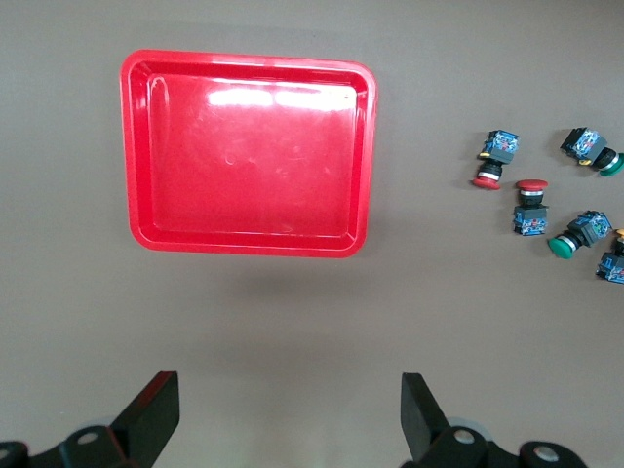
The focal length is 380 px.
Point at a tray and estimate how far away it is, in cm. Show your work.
Location: (250, 148)
Opposite edges: (125, 148), (371, 161)
Size in the image = sqrt((371 - 125)^2 + (161 - 148)^2) = 246 px
True size ≈ 33.2 cm
Distance = focal length * true size / size in the image = 380 * 33.2 / 246 = 51.3 cm
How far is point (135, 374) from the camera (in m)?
0.609
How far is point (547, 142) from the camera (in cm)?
54.4
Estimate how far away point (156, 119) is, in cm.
51.8
